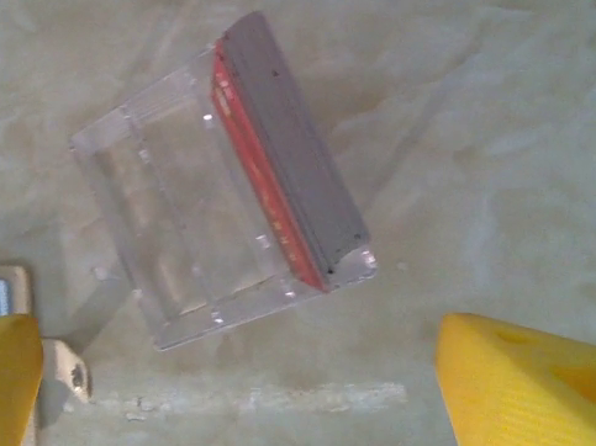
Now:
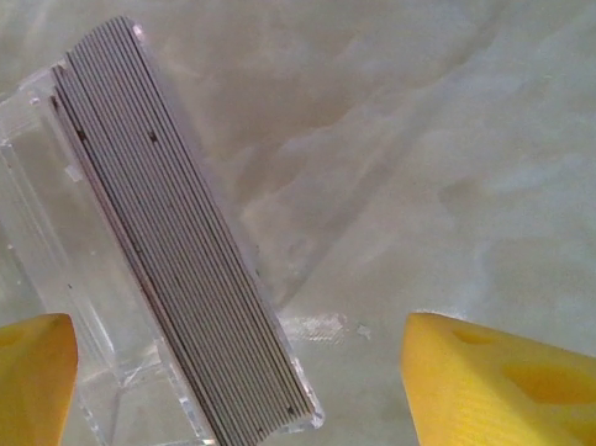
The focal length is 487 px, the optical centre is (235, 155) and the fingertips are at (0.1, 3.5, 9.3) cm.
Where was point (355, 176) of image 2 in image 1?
[391, 146]
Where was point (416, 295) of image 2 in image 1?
[441, 236]
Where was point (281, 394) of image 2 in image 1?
[352, 225]
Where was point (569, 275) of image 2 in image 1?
[555, 215]
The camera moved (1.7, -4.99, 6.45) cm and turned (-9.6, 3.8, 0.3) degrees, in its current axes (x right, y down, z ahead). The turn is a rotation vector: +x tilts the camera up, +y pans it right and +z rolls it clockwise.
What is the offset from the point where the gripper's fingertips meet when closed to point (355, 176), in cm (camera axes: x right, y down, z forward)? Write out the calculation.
Same point in image 1: (391, 146)
Lens distortion: small
With the camera's turn undone = (391, 146) rotated by (9.6, -3.8, -0.3) degrees = (358, 64)
Shift in y = 64 - 176 = -112 px
Pixels from centre = 64 - 155 = -91 px
Depth = (focal length * move down - pixels from centre * move ahead) / shift = (487 * (-4.99) - (-91) * 6.45) / (-112) = (-2430.13 - (-586.95)) / (-112) = -1843.18 / (-112) = 16.5 cm
Right of the camera = (x - centre x) * depth / focal length = (355 - 235) * 16.5 / 487 = 4.1 cm
Down from the camera = (y - centre y) * depth / focal length = (176 - 155) * 16.5 / 487 = 0.7 cm
Offset = (right, down, depth) - fingertips = (4.1, 0.7, 16.5) - (0.1, 3.5, 9.3) = (4.0, -2.8, 7.2) cm
Is that point where the fingertips would close? no
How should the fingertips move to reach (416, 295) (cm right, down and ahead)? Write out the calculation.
Same point in image 1: (441, 236)
Lens distortion: small
With the camera's turn undone = (441, 236) rotated by (9.6, -3.8, -0.3) degrees = (402, 152)
Shift in y = 152 - 295 = -143 px
Pixels from centre = 152 - 155 = -3 px
Depth = (focal length * move down - pixels from centre * move ahead) / shift = (487 * (-4.99) - (-3) * 6.45) / (-143) = (-2430.13 - (-19.35)) / (-143) = -2410.78 / (-143) = 16.9 cm
Right of the camera = (x - centre x) * depth / focal length = (416 - 235) * 16.9 / 487 = 6.3 cm
Down from the camera = (y - centre y) * depth / focal length = (295 - 155) * 16.9 / 487 = 4.9 cm
Offset = (right, down, depth) - fingertips = (6.3, 4.9, 16.9) - (0.1, 3.5, 9.3) = (6.2, 1.4, 7.6) cm
Is that point where the fingertips would close? no
